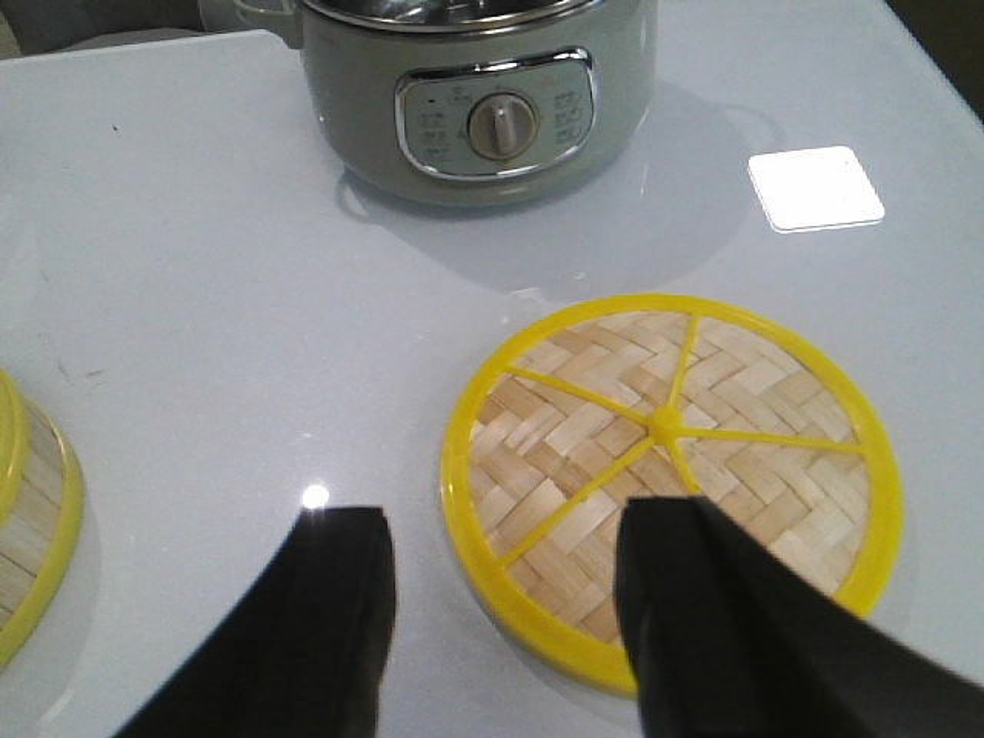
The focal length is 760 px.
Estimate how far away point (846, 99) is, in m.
0.583
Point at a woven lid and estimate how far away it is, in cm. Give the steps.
Pixel: (643, 395)
Endpoints: (457, 548), (869, 408)
Span in the image = √((869 − 457)² + (548 − 408)²) = 435 px
Physical span ≈ 21.9 cm
Distance from the camera = focal length × physical span ÷ span in the image = 760 × 21.9 ÷ 435 = 38.3 cm
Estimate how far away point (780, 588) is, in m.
0.086
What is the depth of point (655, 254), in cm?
49.6
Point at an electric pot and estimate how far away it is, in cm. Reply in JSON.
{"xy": [452, 100], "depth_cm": 43.7}
